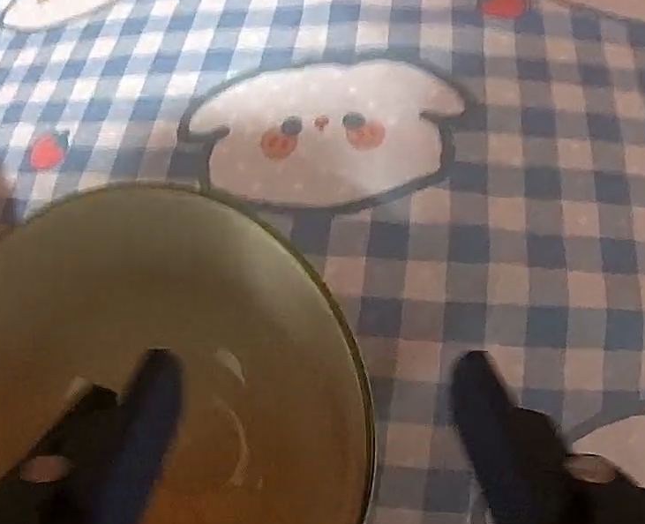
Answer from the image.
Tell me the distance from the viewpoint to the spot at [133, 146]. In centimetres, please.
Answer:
23.2
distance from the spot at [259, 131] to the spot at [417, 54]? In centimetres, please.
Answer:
7.9
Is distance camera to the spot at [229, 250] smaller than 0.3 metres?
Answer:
Yes.
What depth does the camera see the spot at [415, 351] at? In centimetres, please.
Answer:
18.2
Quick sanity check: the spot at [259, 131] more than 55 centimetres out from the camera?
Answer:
No.
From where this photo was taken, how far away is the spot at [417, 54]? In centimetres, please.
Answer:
22.7
